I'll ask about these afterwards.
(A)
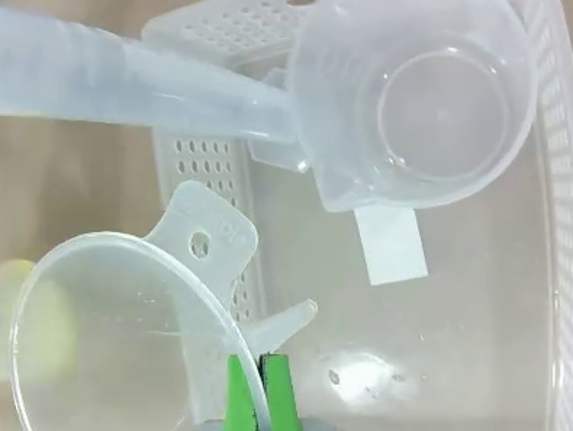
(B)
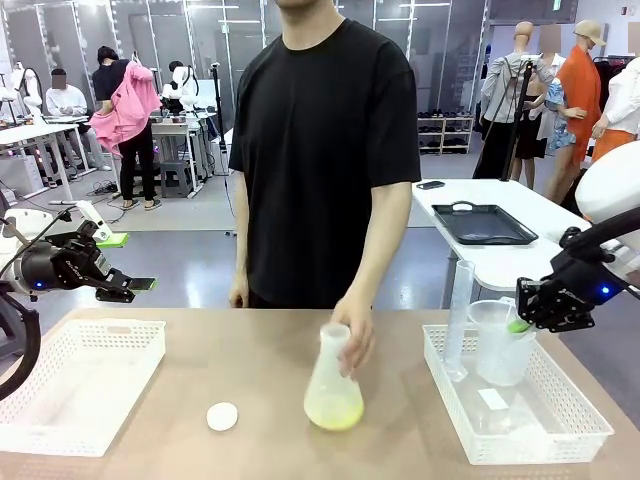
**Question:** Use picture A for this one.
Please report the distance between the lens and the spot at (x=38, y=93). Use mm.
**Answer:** 144

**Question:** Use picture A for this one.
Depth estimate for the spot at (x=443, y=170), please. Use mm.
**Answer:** 299

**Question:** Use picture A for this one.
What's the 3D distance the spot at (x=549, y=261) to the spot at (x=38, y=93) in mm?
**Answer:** 271

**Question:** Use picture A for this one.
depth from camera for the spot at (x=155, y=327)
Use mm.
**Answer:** 177

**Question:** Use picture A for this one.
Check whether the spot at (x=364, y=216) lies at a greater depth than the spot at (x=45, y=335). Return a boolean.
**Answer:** true

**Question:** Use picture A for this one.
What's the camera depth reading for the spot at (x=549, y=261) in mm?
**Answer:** 278

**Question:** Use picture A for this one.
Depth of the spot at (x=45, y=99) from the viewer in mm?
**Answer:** 148

